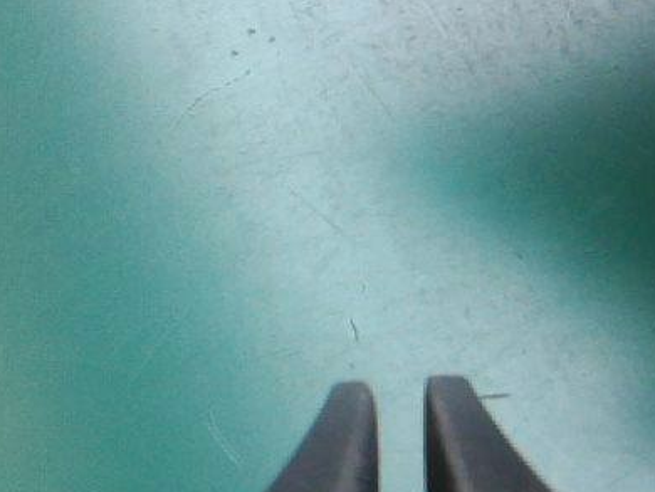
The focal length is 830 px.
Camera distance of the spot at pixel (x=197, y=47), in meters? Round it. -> 0.36
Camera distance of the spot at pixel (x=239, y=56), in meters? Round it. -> 0.35
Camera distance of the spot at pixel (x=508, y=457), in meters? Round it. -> 0.09
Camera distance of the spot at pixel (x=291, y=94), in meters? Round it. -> 0.34
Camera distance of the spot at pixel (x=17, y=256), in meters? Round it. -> 0.32
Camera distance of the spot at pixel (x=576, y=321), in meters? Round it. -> 0.27
